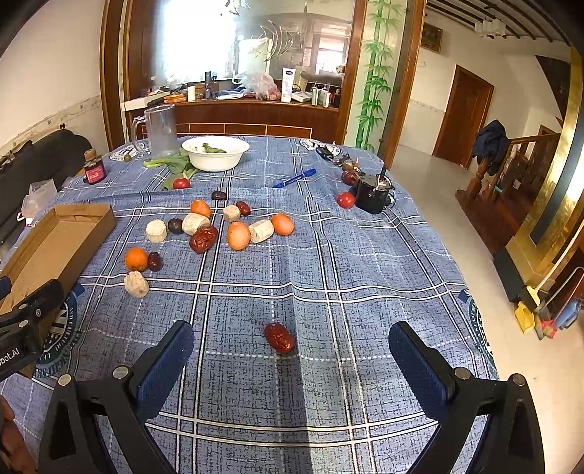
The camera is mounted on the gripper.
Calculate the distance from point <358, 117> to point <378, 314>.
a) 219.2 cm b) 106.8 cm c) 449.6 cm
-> b
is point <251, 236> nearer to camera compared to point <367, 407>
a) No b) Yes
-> a
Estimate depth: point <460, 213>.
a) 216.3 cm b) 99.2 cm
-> a
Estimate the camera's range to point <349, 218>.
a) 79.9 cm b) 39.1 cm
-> b
